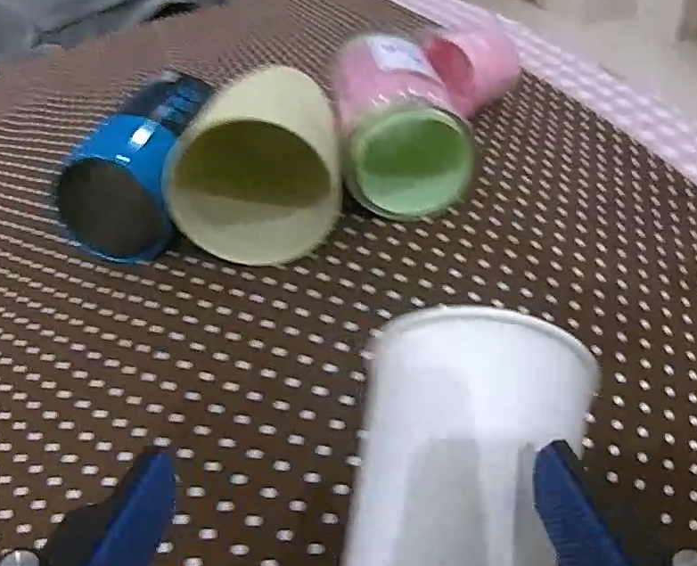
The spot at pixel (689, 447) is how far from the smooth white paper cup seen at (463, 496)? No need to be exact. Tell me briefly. About 122 mm, straight-line.
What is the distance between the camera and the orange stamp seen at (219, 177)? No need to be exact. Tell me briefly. I can't find the orange stamp in this picture.
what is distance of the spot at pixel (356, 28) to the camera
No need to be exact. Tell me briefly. Depth: 530 mm.
